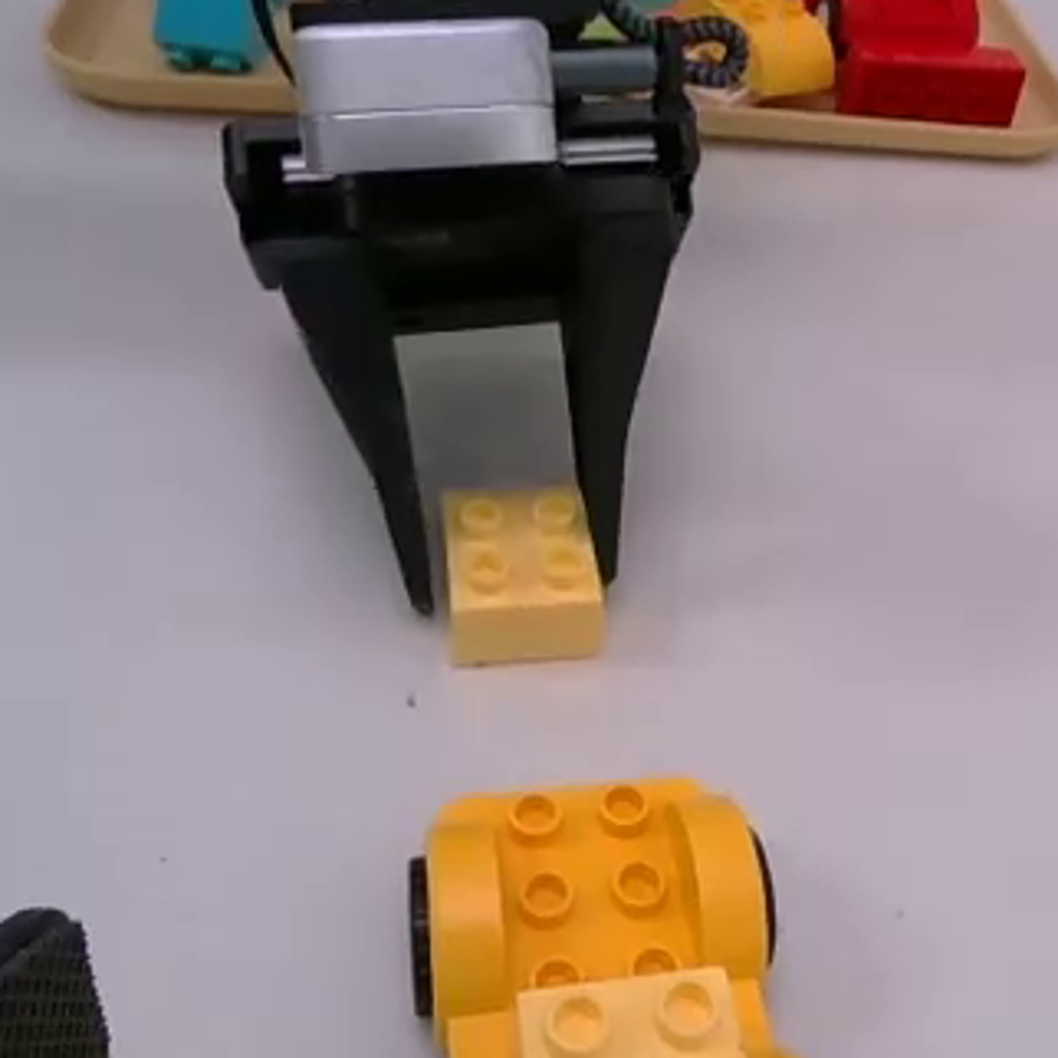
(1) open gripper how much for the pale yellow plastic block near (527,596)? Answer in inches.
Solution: 1.2 inches
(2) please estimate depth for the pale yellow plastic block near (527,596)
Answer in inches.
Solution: 10.8 inches
